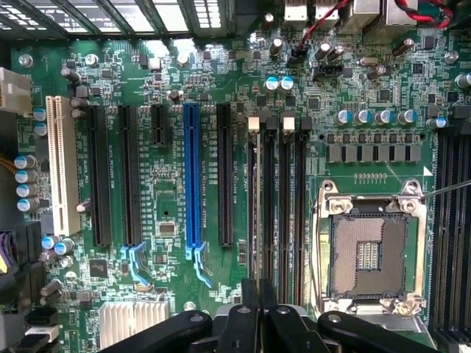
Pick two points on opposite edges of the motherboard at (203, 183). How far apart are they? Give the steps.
True size ≈ 27.1 cm
Endpoints: (18, 187), (435, 180)
Size in pixels = √((435 − 18)² + (187 − 180)²) = 417 px
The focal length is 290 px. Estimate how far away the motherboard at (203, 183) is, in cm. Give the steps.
Distance from the camera = focal length × true size / size in pixels = 290 × 27.1 / 417 = 18.8 cm
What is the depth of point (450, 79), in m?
0.186
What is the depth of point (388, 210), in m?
0.193
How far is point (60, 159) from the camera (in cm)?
17.6
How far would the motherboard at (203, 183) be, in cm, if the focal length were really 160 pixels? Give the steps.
Distance from the camera = focal length × true size / size in pixels = 160 × 27.1 / 417 = 10.4 cm
